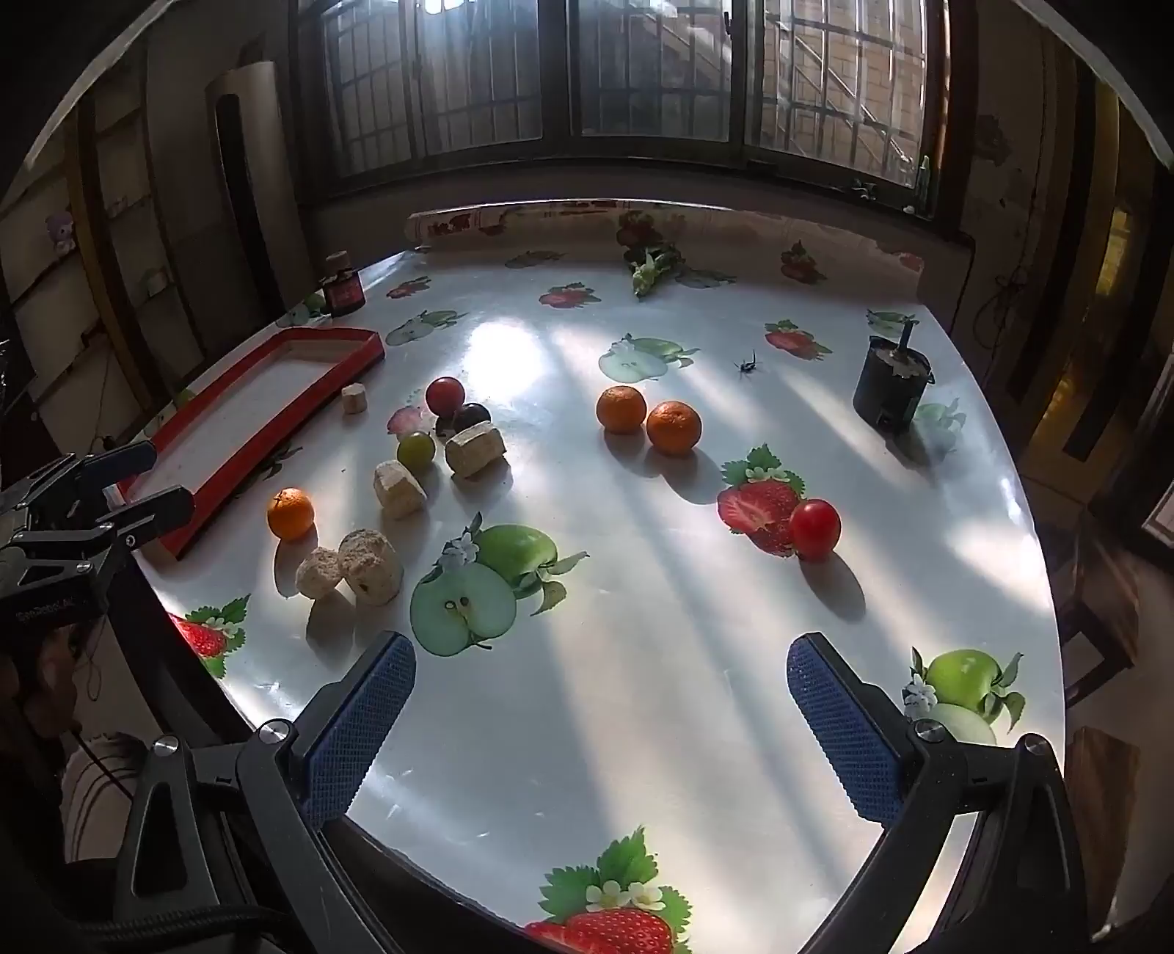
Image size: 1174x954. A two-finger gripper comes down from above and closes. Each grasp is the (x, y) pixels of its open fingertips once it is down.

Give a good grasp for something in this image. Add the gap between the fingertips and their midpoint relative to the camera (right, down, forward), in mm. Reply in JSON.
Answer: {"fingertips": [[334, 413], [378, 392]], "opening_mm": 45, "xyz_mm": [-217, -92, 355]}

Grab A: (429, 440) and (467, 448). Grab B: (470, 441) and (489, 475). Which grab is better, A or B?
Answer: B

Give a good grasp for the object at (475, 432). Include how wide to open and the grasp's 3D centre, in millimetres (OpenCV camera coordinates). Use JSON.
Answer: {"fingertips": [[442, 485], [506, 429]], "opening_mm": 65, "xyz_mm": [-83, -34, 296]}

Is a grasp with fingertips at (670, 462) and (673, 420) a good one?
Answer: Yes

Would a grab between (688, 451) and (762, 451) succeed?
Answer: No

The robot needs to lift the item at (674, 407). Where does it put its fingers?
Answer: [[633, 440], [709, 439]]

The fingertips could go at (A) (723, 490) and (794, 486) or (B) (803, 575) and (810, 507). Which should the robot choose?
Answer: B

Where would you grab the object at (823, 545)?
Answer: [[770, 518], [848, 560]]

